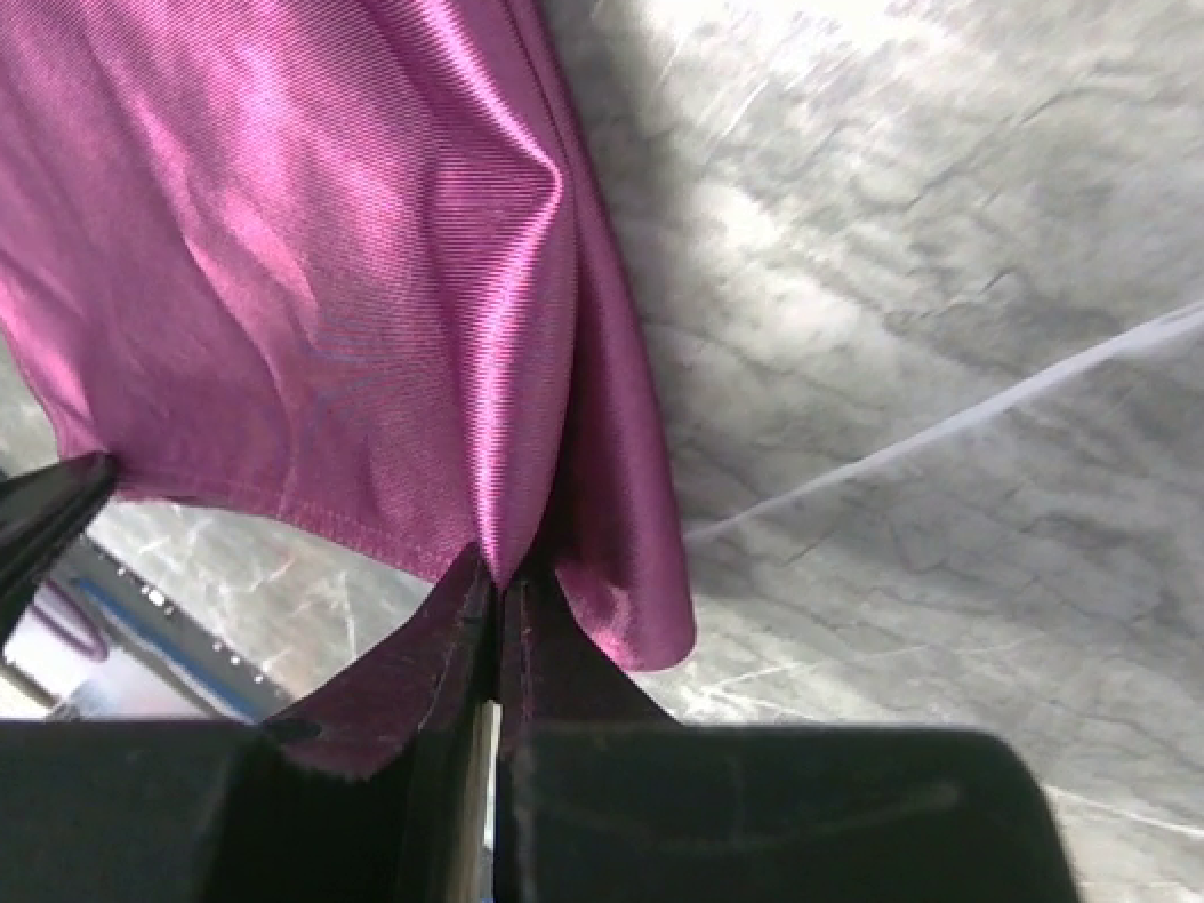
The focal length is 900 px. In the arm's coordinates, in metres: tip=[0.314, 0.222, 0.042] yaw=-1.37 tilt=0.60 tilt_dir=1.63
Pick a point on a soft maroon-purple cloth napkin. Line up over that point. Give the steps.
Soft maroon-purple cloth napkin: at (247, 163)
Where the gripper would land: (555, 507)
Gap right in the picture ~ -0.070 m
Gap up in the picture ~ 0.043 m
Picture right, in the arm's axes = (cos(yaw), sin(yaw)) = (cos(-1.37), sin(-1.37)) = (0.199, -0.980)
Picture up, in the arm's axes = (-sin(yaw), cos(yaw)) = (0.980, 0.199)
Move = gap right * picture right + gap up * picture up = -0.070 * (0.199, -0.980) + 0.043 * (0.980, 0.199) = (0.028, 0.077) m
Goal = tip + move = (0.314, 0.222) + (0.028, 0.077) = (0.342, 0.299) m
Length of the move = sqrt(0.028**2 + 0.077**2) = 0.082 m
Already lined up (within 0.02 m)? 0.082 >= 0.02, so no
